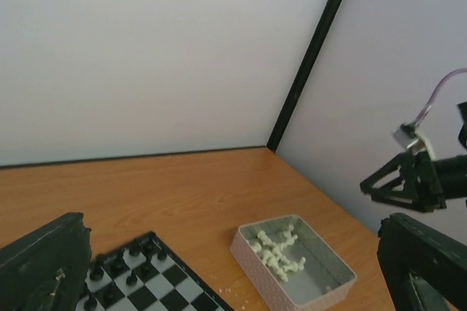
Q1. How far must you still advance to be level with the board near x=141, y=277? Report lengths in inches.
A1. about 9.6 in

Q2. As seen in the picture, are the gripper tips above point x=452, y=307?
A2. yes

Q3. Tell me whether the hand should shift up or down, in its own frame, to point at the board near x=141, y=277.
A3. down

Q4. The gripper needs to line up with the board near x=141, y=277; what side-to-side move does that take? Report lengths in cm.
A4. left 13.5 cm

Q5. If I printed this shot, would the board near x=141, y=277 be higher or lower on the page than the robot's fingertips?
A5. lower

